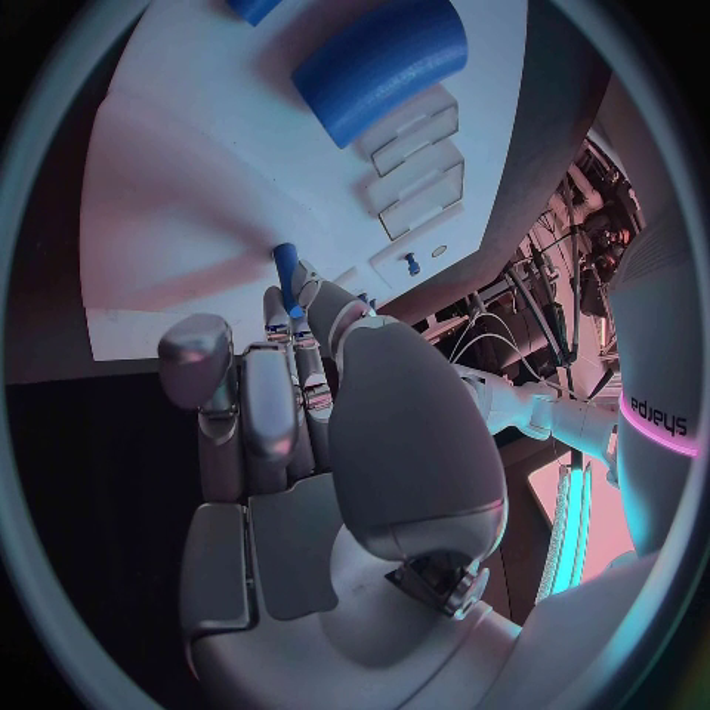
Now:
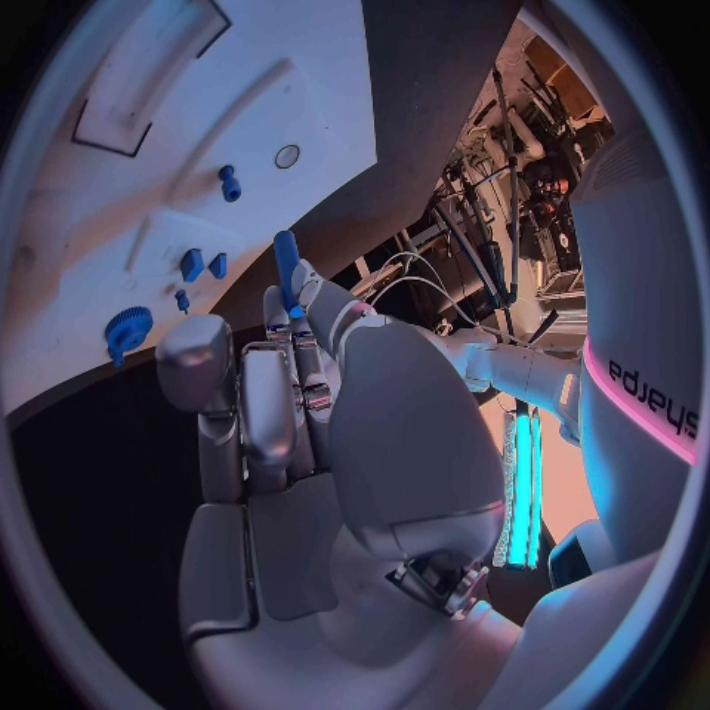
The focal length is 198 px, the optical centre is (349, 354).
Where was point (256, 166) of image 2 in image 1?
[419, 253]
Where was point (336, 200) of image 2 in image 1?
[444, 272]
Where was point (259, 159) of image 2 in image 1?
[422, 249]
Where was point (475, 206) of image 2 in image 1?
[541, 267]
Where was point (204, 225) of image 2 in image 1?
[376, 281]
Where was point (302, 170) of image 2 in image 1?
[438, 256]
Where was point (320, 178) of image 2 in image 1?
[444, 260]
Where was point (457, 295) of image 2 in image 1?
[525, 350]
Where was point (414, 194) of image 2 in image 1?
[495, 264]
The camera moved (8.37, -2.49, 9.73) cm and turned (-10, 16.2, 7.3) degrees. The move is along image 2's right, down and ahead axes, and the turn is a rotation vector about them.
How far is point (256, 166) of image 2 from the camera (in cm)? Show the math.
Same point in image 1: (419, 253)
Lens distortion: too large to triangulate
Depth ~ 12.3 cm
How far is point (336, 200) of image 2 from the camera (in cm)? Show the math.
Same point in image 1: (444, 272)
Lens distortion: too large to triangulate
Depth ~ 25.9 cm
